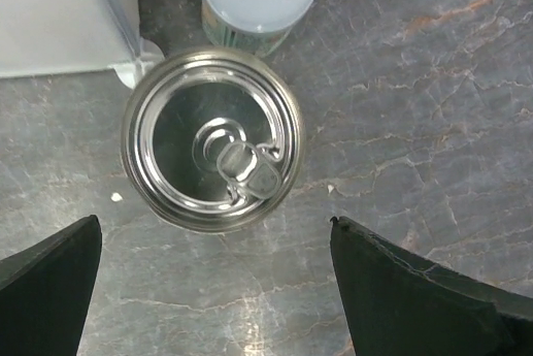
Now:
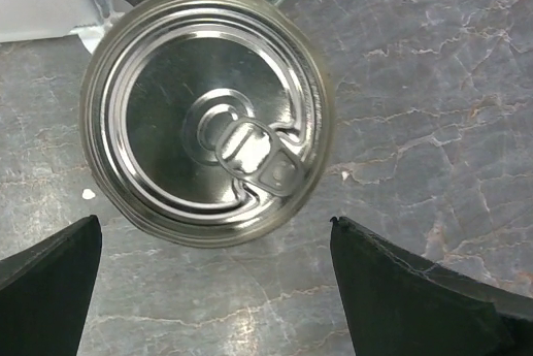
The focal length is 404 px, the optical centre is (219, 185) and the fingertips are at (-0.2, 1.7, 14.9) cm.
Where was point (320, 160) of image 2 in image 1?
[292, 174]
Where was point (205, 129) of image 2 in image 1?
[209, 147]
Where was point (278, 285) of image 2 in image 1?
[272, 279]
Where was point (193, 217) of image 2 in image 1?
[199, 211]
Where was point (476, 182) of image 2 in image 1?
[445, 197]
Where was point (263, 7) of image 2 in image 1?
[254, 61]
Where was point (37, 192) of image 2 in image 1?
[75, 194]
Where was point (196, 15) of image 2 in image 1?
[205, 66]
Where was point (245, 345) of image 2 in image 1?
[242, 329]
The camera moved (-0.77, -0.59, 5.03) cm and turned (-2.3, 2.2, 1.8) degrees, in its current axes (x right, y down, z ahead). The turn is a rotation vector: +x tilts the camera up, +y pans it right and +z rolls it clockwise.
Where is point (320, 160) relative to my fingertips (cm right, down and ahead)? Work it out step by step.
Match in image 1: (292, 174)
Lens distortion: small
Corrected for the turn = (292, 174) rotated by (2.3, -2.2, -1.8) degrees = (276, 156)
Disparity in x = 276 - 320 = -44 px
Pixels from centre = 276 - 219 = 57 px
Depth = (focal length * move right - pixels from centre * move ahead) / disparity = (404 * (-0.77) - 57 * 5.03) / (-44) = (-311.08 - 286.71) / (-44) = -597.79 / (-44) = 13.6 cm
Right of the camera = (x - centre x) * depth / focal length = (320 - 219) * 13.6 / 404 = 3.4 cm
Down from the camera = (y - centre y) * depth / focal length = (160 - 185) * 13.6 / 404 = -0.8 cm
Offset = (right, down, depth) - fingertips = (3.4, -0.8, 13.6) - (-0.2, 1.7, 14.9) = (3.6, -2.5, -1.3) cm
Between the fingers? no
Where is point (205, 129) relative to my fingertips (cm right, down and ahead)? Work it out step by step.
Match in image 1: (209, 147)
Lens distortion: small
Corrected for the turn = (209, 147) rotated by (2.3, -2.2, -1.8) degrees = (192, 131)
Disparity in x = 192 - 205 = -13 px
Pixels from centre = 192 - 219 = -27 px
Depth = (focal length * move right - pixels from centre * move ahead) / disparity = (404 * (-0.77) - (-27) * 5.03) / (-13) = (-311.08 - (-135.81)) / (-13) = -175.27 / (-13) = 13.5 cm
Right of the camera = (x - centre x) * depth / focal length = (205 - 219) * 13.5 / 404 = -0.5 cm
Down from the camera = (y - centre y) * depth / focal length = (129 - 185) * 13.5 / 404 = -1.9 cm
Offset = (right, down, depth) - fingertips = (-0.5, -1.9, 13.5) - (-0.2, 1.7, 14.9) = (-0.3, -3.6, -1.4) cm
Between the fingers? no
